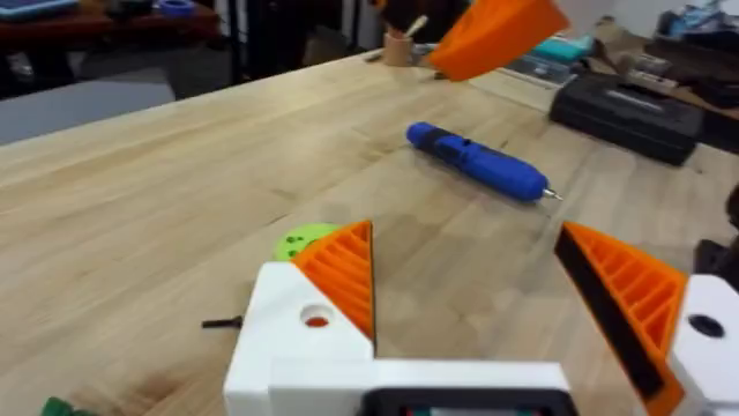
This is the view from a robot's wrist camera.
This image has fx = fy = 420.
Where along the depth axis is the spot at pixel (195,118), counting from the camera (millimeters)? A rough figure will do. Its depth is about 531 millimeters.
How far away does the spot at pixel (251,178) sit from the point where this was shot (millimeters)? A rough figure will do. 454 millimeters.
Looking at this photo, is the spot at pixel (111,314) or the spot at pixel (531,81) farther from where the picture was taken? The spot at pixel (531,81) is deeper.
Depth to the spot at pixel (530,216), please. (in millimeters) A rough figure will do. Around 503 millimeters.
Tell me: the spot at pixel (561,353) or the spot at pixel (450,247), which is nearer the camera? The spot at pixel (561,353).
